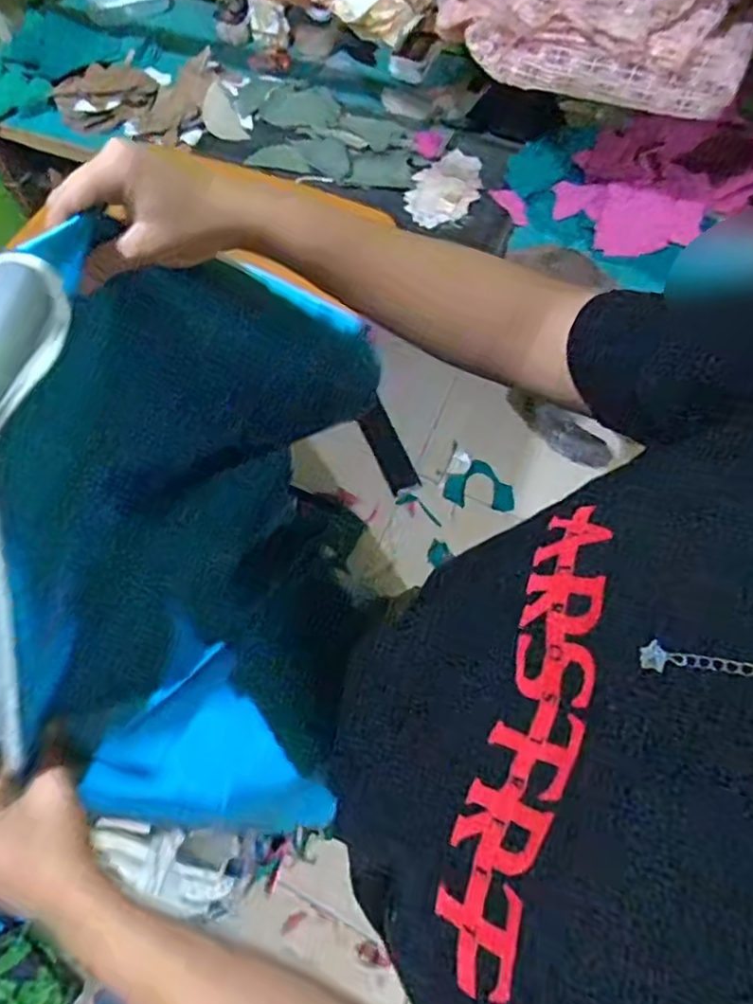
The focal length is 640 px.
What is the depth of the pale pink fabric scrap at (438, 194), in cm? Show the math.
Edge pixels: (444, 153), (443, 227)
True size ≈ 11.1 cm
Size in pixels = √((444 − 443)² + (227 − 153)²) = 74 px
Distance from the camera = focal length × true size / size in pixels = 640 × 11.1 / 74 = 96.0 cm
